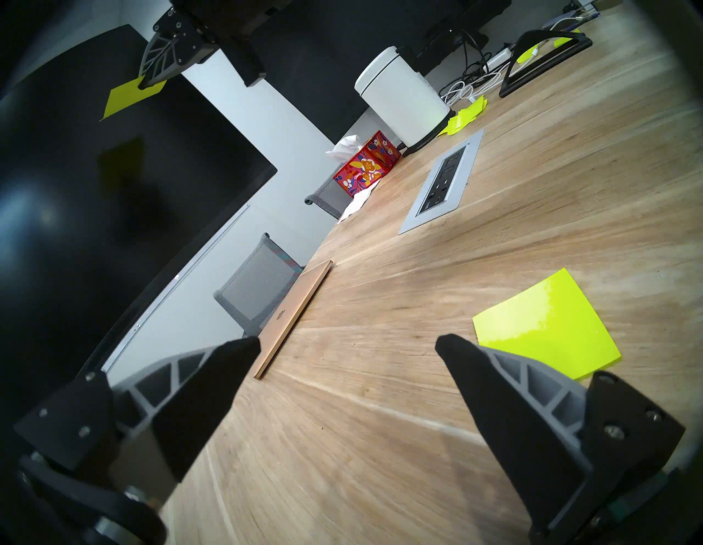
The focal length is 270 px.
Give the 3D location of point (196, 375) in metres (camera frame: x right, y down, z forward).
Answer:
(-0.045, 0.030, 0.073)

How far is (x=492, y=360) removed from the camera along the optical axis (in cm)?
8.2

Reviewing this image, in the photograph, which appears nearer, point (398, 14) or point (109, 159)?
point (109, 159)

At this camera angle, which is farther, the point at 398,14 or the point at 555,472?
the point at 398,14

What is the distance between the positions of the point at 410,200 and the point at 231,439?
544mm

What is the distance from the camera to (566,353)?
135 mm

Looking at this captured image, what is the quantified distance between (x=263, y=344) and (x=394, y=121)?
2.346 ft

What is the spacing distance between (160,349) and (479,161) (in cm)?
255.6

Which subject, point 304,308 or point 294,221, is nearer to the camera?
point 304,308

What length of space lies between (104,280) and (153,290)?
0.05 meters

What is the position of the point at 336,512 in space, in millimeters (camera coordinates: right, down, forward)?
(-10, 184, 177)

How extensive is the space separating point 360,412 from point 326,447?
4.9 cm

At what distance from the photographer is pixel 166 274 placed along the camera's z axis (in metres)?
0.27

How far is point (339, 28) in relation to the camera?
3.132 ft

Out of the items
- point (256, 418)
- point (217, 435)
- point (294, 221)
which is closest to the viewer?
point (256, 418)

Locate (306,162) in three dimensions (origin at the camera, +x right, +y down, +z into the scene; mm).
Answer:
(-423, -1066, 2574)

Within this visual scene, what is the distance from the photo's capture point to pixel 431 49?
2.842ft

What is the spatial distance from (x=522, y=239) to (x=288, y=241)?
2.55 m

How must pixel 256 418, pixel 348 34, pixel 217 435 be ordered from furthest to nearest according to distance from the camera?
pixel 348 34 > pixel 217 435 > pixel 256 418

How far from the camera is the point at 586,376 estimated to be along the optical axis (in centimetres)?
11.9

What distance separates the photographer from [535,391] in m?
0.07

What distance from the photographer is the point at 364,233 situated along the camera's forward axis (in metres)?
0.61

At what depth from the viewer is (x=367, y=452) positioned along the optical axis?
0.658ft
